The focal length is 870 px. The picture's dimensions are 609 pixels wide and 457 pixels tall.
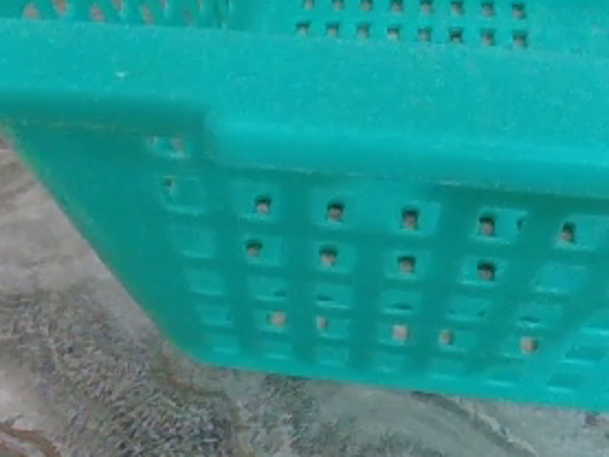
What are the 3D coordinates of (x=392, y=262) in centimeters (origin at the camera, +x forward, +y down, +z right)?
(12.8, 0.5, 1.3)

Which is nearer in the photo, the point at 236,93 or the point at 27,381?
the point at 236,93

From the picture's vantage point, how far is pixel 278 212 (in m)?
0.118

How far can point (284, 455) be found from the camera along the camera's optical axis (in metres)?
0.172

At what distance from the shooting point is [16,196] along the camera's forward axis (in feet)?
0.730

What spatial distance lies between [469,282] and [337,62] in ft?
0.178

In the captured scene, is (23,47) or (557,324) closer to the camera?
(23,47)

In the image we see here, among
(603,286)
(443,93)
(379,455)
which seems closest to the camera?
(443,93)

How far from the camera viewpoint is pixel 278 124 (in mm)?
86

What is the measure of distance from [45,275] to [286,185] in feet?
0.365

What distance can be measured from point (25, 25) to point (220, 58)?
0.022 m

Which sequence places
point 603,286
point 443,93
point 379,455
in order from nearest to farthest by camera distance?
point 443,93 < point 603,286 < point 379,455

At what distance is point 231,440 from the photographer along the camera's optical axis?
174mm

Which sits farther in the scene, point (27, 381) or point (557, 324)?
point (27, 381)

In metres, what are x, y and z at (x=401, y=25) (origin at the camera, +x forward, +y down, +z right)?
(0.268, -0.060, 0.028)

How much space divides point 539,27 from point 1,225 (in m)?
0.165

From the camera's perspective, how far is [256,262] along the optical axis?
13.4cm

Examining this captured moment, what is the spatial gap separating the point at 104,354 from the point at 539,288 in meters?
0.100

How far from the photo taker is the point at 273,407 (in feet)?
0.590

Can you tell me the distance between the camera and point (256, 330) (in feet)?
0.528

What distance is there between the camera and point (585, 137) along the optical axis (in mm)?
83

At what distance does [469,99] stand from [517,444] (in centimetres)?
10.9

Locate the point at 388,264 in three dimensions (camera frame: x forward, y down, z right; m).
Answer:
(0.129, 0.005, 0.012)
